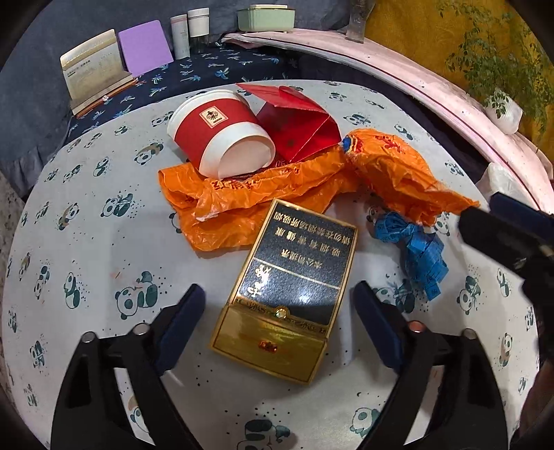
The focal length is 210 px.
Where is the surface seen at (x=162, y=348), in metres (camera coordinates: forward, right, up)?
(0.061, -0.043, -0.047)

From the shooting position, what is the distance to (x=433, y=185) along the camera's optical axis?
81mm

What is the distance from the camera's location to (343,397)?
8.5cm

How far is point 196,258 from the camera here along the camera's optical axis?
0.13m

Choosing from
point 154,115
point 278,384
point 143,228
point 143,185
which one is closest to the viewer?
point 278,384

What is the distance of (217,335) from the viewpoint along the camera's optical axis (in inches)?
3.64

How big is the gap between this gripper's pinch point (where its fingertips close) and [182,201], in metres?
0.08

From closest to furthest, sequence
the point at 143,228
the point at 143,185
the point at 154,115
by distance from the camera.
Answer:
the point at 143,228, the point at 143,185, the point at 154,115

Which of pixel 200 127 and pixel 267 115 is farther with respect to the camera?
pixel 267 115

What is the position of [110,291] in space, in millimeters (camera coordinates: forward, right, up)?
(108, -116, -47)

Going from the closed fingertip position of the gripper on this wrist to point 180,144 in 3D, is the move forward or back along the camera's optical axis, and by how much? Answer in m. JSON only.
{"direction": "forward", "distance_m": 0.025}

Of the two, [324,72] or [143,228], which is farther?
[324,72]

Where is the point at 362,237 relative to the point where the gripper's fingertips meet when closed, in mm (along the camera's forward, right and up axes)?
(11, 59, 26)

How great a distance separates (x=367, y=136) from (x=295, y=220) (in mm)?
94

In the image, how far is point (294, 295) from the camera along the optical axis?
4.09 inches

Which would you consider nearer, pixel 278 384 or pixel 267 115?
pixel 278 384

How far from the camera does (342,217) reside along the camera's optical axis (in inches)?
5.89

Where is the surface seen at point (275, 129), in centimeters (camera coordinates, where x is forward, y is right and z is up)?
(16.1, -0.2, 7.7)

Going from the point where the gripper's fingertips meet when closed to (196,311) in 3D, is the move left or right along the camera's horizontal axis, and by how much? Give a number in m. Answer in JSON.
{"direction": "left", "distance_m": 0.042}

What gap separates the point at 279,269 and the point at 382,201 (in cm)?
10.9

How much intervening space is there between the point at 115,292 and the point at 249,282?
97 millimetres

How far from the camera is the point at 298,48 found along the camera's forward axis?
0.44m

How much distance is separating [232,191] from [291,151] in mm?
61

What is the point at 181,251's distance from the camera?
0.424 ft

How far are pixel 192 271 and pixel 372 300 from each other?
0.339 ft

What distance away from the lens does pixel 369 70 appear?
353mm

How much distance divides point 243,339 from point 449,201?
12.4 cm
